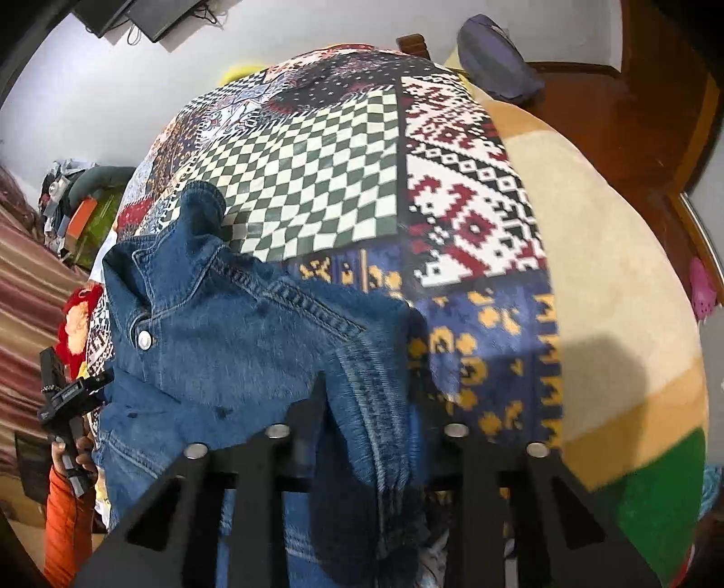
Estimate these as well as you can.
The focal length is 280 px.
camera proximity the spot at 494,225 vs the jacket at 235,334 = The spot at 494,225.
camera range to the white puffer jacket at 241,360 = Not found.
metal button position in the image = 144,338
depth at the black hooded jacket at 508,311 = Can't see any black hooded jacket.
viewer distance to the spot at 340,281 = 16 centimetres.
